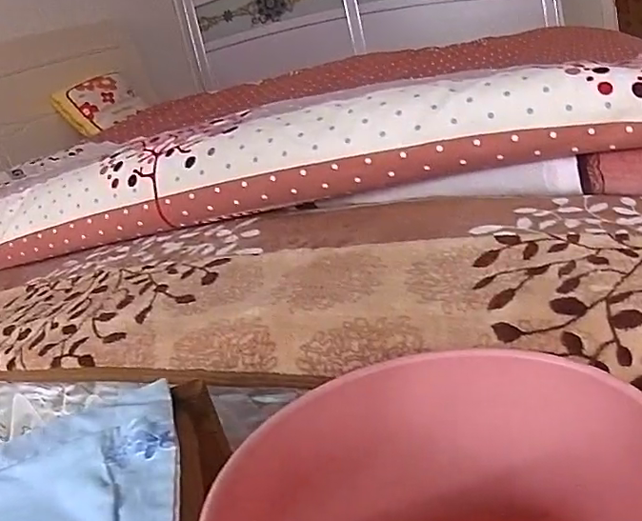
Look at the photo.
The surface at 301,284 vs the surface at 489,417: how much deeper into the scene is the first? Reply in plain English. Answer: Around 19.8 cm, I think.
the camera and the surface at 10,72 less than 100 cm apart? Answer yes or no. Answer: no
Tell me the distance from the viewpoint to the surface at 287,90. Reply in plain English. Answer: Somewhere near 154.4 cm.
